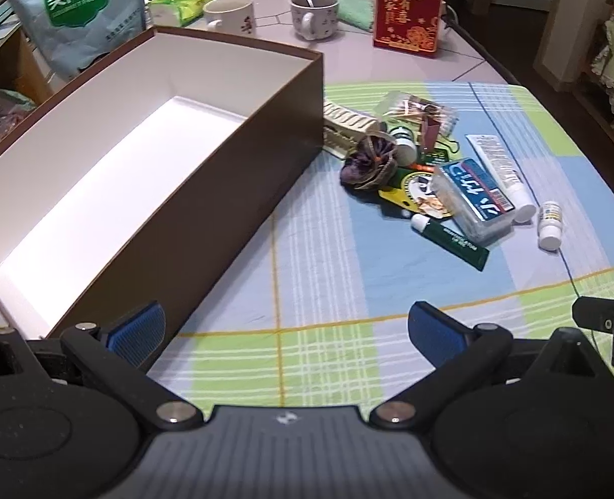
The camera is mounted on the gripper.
- I'd like to know how much farther the tissue pack at column 183, row 1 is than the spot at column 163, row 228 from where the camera is.
- 37.9 centimeters
- I'd like to know how much farther the spot at column 78, row 216 is than the spot at column 198, row 268 from where the camera is.
- 8.0 centimeters
- I'd like to know how much farther the snack bag at column 88, row 9 is than the spot at column 170, row 379 from where the camera is.
- 4.7 centimeters
- I'd like to know how much farther the spot at column 79, row 267 is than the spot at column 126, row 295 from where the camera is.
- 11.2 centimeters
- I want to know how far the spot at column 428, row 270 is from the camera.
- 33.0 centimeters
- how far away is the tissue pack at column 183, row 1 from the spot at column 79, row 267
- 59.3 centimeters
- Calculate the distance from the snack bag at column 88, row 9 to the spot at column 126, row 295.
- 36.6 centimeters
